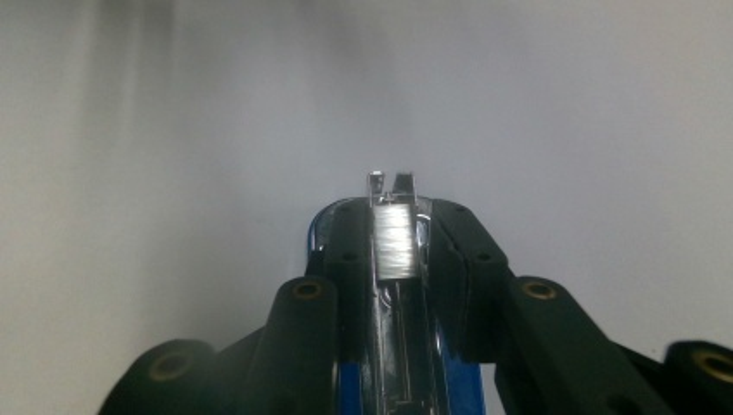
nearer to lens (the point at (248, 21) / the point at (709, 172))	the point at (709, 172)
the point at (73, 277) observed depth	14.0 centimeters
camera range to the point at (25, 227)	14.8 centimeters
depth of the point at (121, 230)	14.9 centimeters
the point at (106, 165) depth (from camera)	16.2 centimeters
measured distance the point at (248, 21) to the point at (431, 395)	20.3 centimeters
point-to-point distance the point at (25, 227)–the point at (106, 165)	3.8 centimeters
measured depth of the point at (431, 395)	8.5 centimeters
